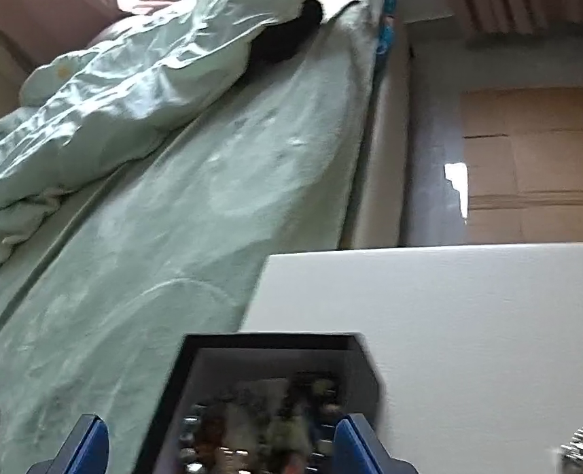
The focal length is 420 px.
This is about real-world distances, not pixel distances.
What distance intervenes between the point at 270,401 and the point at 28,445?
255 millimetres

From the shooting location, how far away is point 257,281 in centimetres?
32.5

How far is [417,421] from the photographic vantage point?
0.624ft

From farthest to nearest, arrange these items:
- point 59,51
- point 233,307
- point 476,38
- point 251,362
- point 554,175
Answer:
point 59,51 → point 476,38 → point 554,175 → point 233,307 → point 251,362

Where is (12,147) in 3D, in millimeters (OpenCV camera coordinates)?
(-734, -281, 941)

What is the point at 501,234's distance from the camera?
76.2cm

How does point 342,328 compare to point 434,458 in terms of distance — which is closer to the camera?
point 434,458

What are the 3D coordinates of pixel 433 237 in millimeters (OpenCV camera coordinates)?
(292, -8, 831)

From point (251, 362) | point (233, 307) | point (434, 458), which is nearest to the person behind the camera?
point (434, 458)

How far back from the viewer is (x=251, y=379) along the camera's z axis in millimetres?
210

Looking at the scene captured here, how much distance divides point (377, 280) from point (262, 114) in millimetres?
322

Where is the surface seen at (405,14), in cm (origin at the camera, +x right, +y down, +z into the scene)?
(45.5, -84.5, 138.2)

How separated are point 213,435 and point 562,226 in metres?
0.783

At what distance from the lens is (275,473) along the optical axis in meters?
0.177

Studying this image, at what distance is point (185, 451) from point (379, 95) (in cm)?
73.8

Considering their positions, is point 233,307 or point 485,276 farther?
point 233,307

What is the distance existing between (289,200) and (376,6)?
0.758 meters

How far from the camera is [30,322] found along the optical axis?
43.0 centimetres

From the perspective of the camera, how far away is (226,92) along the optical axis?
2.028 ft

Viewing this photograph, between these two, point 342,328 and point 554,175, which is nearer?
point 342,328

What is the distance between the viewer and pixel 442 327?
0.221 meters

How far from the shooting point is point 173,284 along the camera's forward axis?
34.7cm

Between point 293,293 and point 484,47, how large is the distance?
1386 mm
